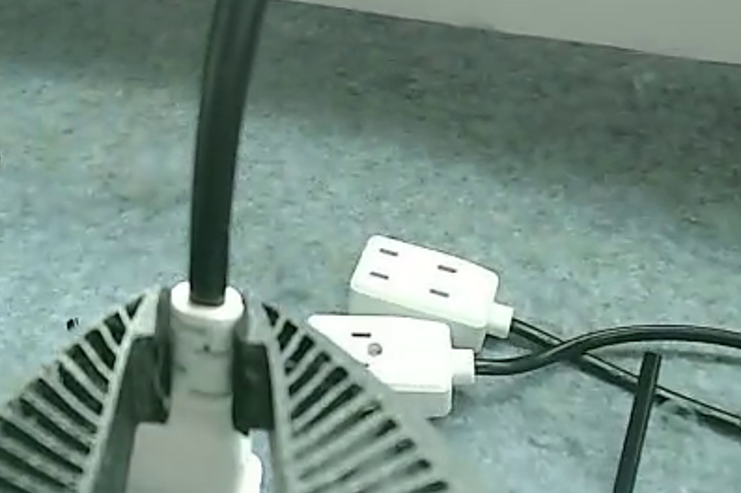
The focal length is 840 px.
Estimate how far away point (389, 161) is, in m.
0.381
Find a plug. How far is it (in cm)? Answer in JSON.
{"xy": [400, 279], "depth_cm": 29.7}
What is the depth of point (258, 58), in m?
0.461
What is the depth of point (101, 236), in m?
0.368
